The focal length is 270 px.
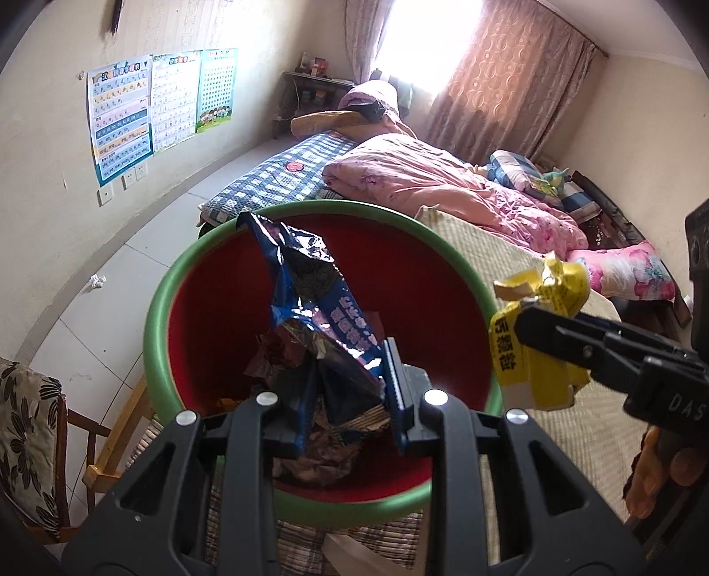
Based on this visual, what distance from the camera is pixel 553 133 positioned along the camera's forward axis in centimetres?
187.3

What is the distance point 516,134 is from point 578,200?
107.3cm

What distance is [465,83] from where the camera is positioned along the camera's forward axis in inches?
75.68

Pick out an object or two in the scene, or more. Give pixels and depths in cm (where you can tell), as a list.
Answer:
- torn yellow packet [541,355]: 10.1 cm
- blue cookie wrapper [319,301]: 11.6 cm
- wooden chair [60,465]
- pink quilt [426,182]: 94.2 cm
- paper scrap [96,282]

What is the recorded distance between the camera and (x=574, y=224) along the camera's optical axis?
124.2cm

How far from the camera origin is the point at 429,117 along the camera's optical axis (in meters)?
2.245

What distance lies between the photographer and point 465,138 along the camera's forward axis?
7.566 ft

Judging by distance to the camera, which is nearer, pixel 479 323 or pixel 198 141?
pixel 479 323

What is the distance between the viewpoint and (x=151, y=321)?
11.0 cm

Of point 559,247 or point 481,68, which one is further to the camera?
point 481,68

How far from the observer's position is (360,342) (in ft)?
0.357

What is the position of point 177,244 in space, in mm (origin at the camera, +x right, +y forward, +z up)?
(-909, 1197, 175)

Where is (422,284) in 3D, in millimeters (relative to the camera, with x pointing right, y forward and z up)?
(65, 247, -6)

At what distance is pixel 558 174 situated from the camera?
1.419 m

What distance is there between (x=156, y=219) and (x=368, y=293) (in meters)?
1.568

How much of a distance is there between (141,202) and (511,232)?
188.8 centimetres

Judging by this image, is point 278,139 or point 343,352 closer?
point 343,352

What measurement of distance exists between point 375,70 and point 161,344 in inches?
111.13
